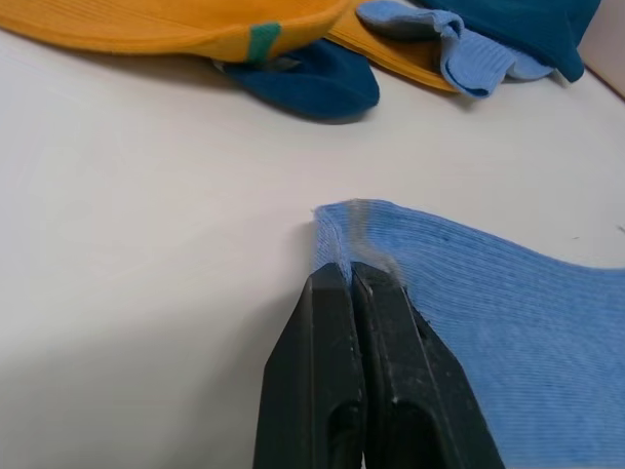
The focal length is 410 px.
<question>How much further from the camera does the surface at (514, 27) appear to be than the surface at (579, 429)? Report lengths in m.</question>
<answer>I'd say 0.186 m.</answer>
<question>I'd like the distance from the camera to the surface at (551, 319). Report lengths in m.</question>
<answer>I'd say 0.141 m.</answer>
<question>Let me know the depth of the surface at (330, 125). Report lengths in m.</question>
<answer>Its depth is about 0.182 m.</answer>
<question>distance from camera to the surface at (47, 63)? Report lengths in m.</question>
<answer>0.143 m, roughly.</answer>
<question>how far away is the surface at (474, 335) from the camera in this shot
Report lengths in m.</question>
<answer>Depth: 0.122 m.</answer>
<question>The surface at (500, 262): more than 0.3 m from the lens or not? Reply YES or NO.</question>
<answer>NO</answer>
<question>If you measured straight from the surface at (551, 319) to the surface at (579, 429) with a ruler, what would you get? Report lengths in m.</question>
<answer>Roughly 0.036 m.</answer>
